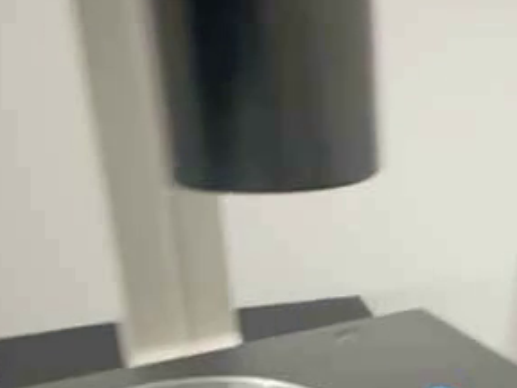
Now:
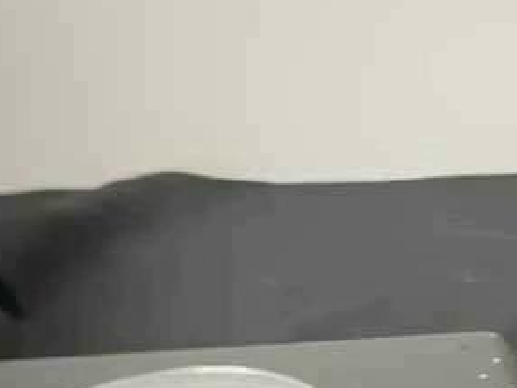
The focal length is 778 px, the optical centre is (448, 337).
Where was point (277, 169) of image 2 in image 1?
out of view
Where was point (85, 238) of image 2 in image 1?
out of view
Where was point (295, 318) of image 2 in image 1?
out of view
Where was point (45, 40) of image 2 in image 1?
out of view
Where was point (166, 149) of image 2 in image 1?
out of view
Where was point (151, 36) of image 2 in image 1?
out of view
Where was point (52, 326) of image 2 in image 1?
out of view
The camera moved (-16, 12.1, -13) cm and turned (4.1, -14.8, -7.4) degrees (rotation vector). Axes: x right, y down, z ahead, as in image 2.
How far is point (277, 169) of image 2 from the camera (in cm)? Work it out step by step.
Match in image 1: out of view, so can't triangulate
Depth by eye ≈ 102.9 cm
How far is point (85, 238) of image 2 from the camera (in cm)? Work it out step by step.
Match in image 1: out of view, so can't triangulate
Depth by eye ≈ 71.8 cm
